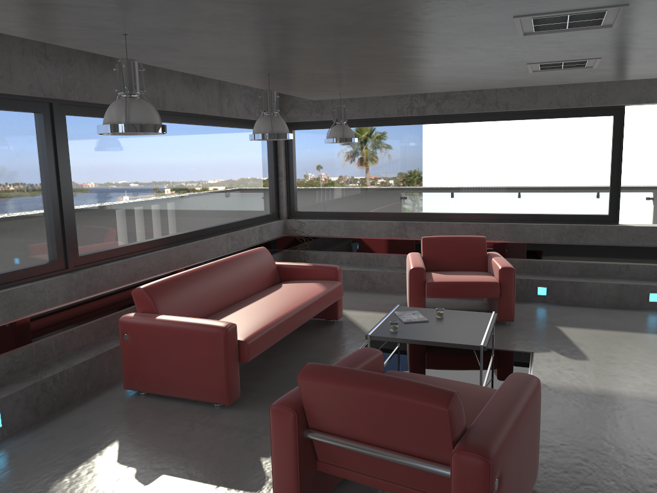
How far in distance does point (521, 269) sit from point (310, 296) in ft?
11.2

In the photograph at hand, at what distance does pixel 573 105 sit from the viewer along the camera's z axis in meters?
7.19

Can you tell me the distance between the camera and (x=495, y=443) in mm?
2484

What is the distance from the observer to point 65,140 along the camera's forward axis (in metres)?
4.98

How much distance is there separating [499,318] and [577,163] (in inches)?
100

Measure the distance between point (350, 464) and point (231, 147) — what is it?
5.50 meters

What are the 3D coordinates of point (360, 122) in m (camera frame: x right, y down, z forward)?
(0.47, -1.82, 8.36)

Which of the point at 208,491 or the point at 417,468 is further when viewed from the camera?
the point at 208,491

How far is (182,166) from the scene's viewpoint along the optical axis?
6648mm

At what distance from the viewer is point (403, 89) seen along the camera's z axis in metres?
6.35

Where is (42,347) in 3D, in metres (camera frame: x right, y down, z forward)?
(-2.36, 0.84, 4.70)

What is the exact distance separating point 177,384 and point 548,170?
5562mm

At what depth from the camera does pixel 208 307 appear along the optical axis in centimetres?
537

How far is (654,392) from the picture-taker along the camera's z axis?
4532mm

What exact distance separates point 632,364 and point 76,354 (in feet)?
16.2

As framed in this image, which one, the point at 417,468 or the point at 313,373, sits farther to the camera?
the point at 313,373

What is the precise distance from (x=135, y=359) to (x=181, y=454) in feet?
3.78

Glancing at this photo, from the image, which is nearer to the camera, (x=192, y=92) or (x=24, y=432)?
(x=24, y=432)

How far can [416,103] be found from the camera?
25.9ft

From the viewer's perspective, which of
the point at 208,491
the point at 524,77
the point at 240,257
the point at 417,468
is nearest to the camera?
the point at 417,468

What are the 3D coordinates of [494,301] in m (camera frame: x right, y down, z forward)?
(1.93, 0.64, 6.62)

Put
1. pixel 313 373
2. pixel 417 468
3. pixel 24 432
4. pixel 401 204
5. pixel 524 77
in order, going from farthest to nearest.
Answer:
pixel 401 204 > pixel 524 77 > pixel 24 432 > pixel 313 373 > pixel 417 468

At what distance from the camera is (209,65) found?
443 cm
